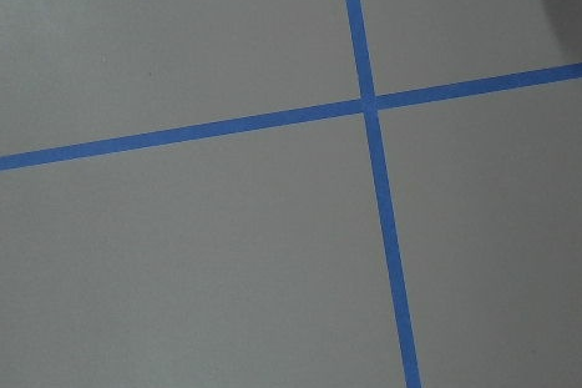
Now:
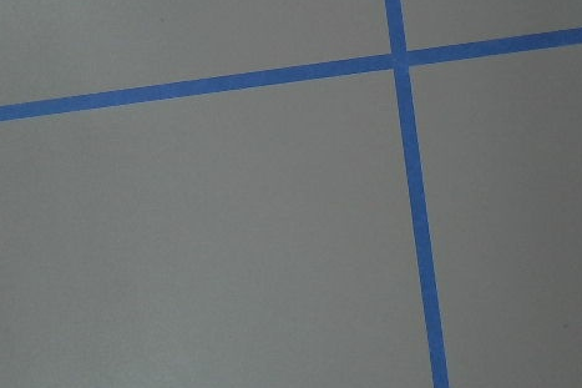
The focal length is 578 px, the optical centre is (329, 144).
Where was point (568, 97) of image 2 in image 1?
[527, 135]
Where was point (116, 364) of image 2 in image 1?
out of view
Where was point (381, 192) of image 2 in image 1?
[356, 228]
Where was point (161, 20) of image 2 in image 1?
[148, 73]
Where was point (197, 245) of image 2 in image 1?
[185, 282]
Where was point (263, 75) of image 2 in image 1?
[243, 121]
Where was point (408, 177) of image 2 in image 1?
[380, 213]
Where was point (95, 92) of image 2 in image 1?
[88, 142]
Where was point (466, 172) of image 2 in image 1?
[434, 207]
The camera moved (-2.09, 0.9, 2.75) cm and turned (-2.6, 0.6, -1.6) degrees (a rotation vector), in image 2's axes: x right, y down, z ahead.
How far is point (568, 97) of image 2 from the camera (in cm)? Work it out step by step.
In image 1: (527, 135)
Lens distortion: small
Without the rotation = (527, 135) rotated by (2.6, -0.6, 1.6) degrees = (521, 114)
Shift in x = 521 - 568 = -47 px
Pixels from centre = 521 - 329 = 192 px
Depth = (focal length * move right - pixels from centre * move ahead) / shift = (578 * (-2.09) - 192 * 2.75) / (-47) = (-1208.02 - 528) / (-47) = -1736.02 / (-47) = 36.9 cm
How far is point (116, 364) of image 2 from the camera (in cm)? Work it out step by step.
In image 1: out of view, so can't triangulate
Depth by eye: about 38.9 cm
